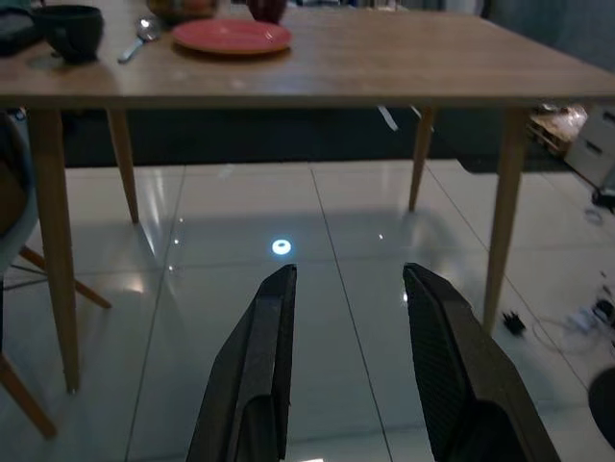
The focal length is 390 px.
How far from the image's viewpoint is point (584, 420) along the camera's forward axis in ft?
3.04

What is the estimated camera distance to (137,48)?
2.198 feet

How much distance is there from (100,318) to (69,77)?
28.67 inches

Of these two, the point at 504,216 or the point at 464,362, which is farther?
the point at 504,216

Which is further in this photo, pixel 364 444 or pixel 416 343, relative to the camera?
pixel 364 444

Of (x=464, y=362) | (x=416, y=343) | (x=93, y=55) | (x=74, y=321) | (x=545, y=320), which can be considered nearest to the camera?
(x=464, y=362)

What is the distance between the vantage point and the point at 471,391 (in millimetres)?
67

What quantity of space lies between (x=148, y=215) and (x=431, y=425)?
1.46m

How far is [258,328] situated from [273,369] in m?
0.01

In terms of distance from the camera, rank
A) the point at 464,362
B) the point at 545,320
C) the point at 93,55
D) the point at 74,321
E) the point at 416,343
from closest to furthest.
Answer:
the point at 464,362 → the point at 416,343 → the point at 93,55 → the point at 74,321 → the point at 545,320

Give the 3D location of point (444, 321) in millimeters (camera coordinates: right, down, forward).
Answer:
(27, 19, 77)

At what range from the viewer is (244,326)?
0.08m

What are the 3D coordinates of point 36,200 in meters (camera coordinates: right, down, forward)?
(-0.477, -0.042, 0.693)

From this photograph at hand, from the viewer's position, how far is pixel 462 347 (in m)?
0.07

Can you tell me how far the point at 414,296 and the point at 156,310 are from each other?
1.11 metres

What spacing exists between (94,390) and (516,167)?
105.1 centimetres

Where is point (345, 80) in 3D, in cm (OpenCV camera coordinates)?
(5.8, -21.7, 59.1)

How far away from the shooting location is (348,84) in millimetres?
580

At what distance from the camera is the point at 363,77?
1.996ft

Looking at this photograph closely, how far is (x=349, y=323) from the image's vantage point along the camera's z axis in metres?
1.09

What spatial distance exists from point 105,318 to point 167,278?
0.20 m

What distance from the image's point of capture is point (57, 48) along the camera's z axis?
567mm
